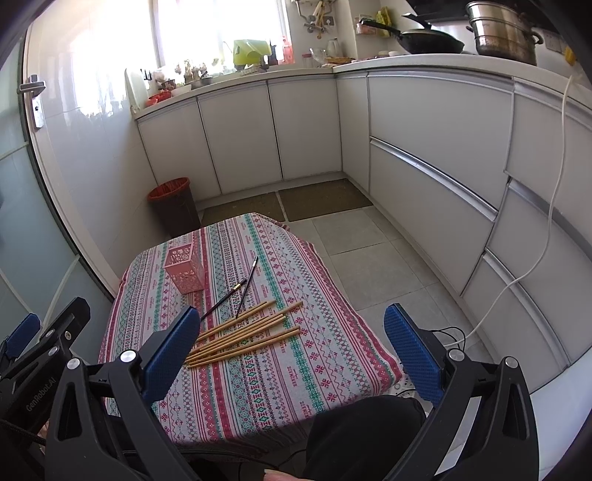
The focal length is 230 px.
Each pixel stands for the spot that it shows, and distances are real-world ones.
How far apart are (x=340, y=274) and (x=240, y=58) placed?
1.489m

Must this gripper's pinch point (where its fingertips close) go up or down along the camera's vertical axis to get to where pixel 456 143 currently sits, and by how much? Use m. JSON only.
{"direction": "up", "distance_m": 0.319}

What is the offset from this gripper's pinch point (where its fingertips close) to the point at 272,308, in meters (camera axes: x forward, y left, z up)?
(0.348, 0.043, -0.101)

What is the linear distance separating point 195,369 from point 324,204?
110.6cm

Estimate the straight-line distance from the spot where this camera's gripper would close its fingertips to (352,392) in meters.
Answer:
0.295

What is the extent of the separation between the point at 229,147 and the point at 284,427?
4.384 feet

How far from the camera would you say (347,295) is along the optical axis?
2.606 feet

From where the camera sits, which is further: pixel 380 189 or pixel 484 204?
pixel 380 189

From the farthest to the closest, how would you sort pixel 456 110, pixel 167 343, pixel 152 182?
pixel 152 182
pixel 456 110
pixel 167 343

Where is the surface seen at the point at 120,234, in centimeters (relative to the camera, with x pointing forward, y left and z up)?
(80.0, 76.2, 4.7)

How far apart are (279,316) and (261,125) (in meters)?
1.124

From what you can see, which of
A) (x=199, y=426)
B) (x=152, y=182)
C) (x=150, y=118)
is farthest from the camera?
(x=152, y=182)

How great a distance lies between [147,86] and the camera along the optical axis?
1064 mm

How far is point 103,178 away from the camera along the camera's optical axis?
0.695 meters

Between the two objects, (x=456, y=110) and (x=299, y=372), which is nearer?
(x=299, y=372)

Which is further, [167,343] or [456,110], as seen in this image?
[456,110]

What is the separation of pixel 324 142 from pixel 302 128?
6.86 inches

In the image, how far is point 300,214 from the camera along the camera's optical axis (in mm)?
1255

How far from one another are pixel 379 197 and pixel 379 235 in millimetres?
194

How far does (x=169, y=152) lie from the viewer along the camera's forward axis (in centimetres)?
115.1

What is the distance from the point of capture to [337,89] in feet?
3.636

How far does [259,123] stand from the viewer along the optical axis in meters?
1.178

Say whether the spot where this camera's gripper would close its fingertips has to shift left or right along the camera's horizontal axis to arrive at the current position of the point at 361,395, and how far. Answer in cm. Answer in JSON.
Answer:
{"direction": "right", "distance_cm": 11.6}

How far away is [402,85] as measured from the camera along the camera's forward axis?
0.586 meters

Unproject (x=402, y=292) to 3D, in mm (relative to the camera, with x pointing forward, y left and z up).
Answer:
(757, -404, -177)

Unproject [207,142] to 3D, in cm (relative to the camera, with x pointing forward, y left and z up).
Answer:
(118.0, 49.7, 60.0)

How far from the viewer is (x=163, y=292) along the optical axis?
54.9cm
